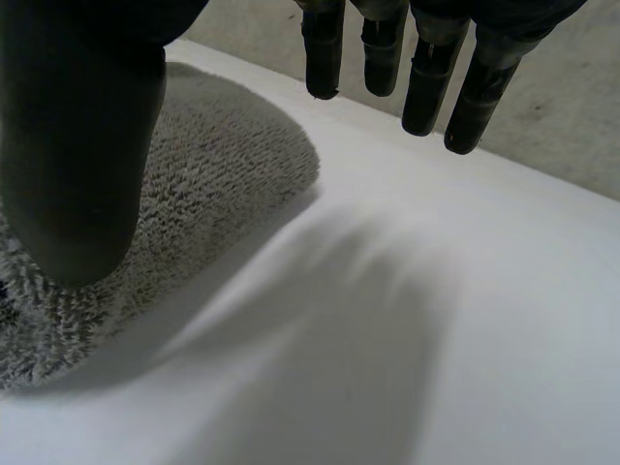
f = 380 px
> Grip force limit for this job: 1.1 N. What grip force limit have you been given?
1.1 N
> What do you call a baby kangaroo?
A joey
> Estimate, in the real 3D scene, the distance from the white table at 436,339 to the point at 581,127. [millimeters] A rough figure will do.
416
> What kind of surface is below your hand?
A smooth white tabletop
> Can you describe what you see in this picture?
My black hand is held over a smooth white surface, casting a shadow on it, with a fuzzy grey item with a rounded edge lying on the left.
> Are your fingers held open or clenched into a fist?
My fingers are held open.
